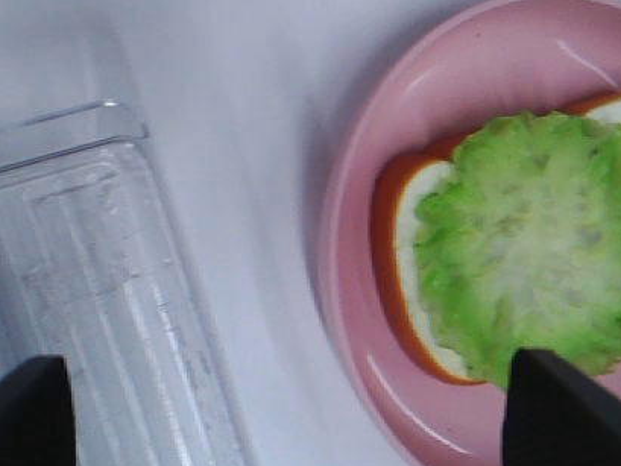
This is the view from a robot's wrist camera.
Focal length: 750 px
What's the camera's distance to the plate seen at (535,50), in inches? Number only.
12.4
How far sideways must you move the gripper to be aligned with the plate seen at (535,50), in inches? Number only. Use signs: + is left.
-4.2
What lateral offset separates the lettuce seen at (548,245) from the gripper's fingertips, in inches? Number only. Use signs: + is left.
-4.2
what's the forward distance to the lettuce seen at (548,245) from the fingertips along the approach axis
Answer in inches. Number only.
6.7
